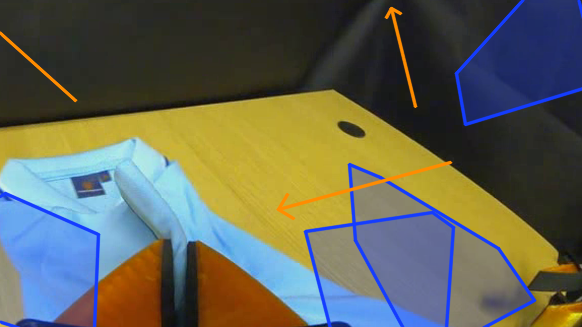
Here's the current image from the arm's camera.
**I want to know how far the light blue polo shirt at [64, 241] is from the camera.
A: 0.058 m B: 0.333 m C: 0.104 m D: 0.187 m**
D

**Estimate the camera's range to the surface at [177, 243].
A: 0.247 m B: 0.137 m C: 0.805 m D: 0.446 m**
B

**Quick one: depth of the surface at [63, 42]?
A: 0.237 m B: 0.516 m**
A

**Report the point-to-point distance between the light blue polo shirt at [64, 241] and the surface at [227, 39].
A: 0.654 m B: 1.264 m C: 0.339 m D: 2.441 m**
C

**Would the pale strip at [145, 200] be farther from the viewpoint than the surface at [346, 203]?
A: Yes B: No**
B

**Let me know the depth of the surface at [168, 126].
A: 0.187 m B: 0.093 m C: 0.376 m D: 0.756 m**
C

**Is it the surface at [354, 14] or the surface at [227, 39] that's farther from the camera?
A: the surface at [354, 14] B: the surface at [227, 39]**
A

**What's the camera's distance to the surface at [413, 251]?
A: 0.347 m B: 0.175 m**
A

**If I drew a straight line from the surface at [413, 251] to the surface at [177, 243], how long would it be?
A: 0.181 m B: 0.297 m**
B

